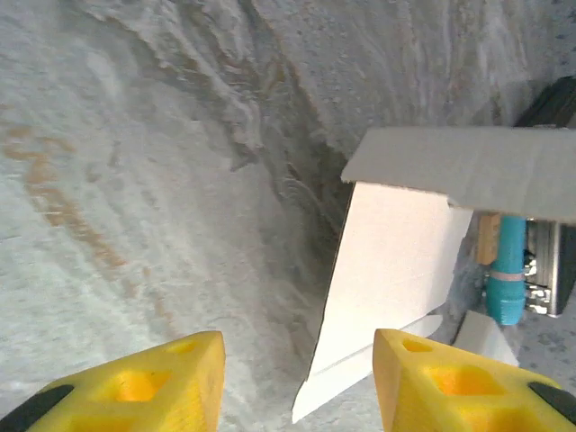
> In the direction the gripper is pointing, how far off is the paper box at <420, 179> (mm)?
~78 millimetres
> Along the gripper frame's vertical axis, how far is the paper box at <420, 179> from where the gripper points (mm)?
Up: 20 millimetres
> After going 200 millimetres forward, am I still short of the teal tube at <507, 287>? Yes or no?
Yes
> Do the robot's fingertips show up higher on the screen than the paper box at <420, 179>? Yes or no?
No
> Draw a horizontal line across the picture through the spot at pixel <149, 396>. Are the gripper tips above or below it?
Above
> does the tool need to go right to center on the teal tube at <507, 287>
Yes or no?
Yes
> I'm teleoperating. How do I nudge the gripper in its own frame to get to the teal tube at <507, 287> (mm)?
Right: 260 millimetres / down: 193 millimetres / forward: 285 millimetres
